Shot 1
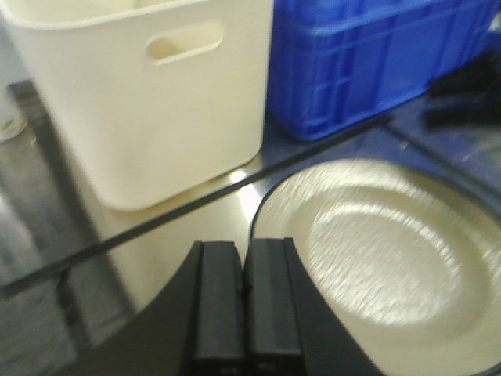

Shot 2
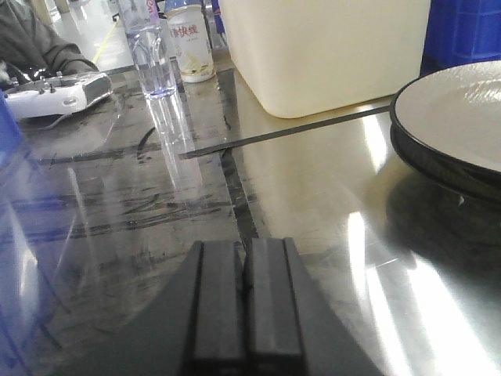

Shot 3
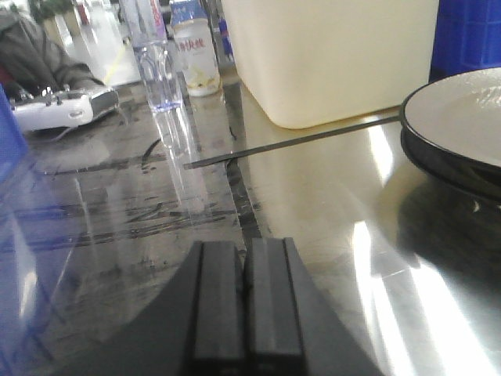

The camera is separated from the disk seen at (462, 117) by 35.2 cm.
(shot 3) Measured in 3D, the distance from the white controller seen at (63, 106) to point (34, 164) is 10.5 cm.
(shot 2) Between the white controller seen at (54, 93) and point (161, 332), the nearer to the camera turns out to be point (161, 332).
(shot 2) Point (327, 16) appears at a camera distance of 43.7 cm.
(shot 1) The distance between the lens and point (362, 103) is 55.1 cm.
